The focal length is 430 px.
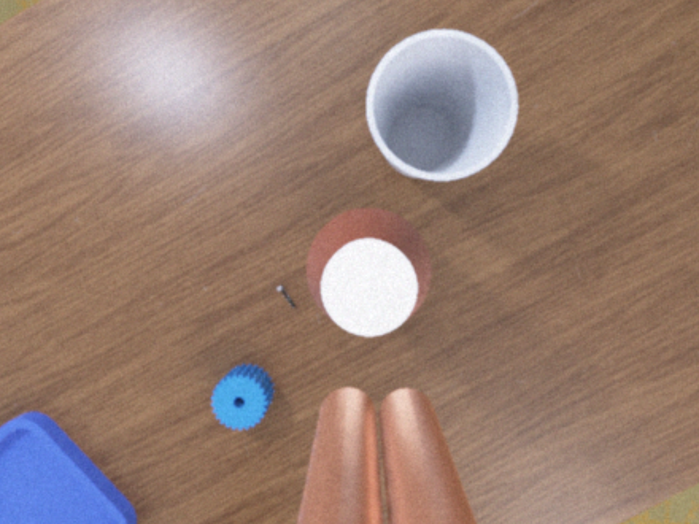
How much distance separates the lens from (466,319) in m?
0.310

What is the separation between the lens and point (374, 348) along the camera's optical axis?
31.5cm

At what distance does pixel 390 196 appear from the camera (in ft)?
0.999

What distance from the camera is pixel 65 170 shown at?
1.025 feet

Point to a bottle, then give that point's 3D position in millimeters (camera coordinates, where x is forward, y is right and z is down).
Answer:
(369, 270), at (137, 6, 2)

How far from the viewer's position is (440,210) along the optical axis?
0.997 ft

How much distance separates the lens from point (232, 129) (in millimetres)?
305

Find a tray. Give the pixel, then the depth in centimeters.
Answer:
(30, 515), 33.4 centimeters

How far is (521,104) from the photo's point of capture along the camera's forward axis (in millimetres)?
295

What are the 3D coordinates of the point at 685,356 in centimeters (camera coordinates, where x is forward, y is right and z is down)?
(30.6, 23.4, 6.5)

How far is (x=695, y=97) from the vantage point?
0.290 meters

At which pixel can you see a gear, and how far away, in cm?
(250, 389), 29.7 cm

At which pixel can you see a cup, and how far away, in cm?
(442, 105), 28.0 cm

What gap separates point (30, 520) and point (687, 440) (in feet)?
1.550

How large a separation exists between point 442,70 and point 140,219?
231 millimetres

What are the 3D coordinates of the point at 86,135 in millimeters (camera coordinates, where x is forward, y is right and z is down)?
(309, -191, -92)
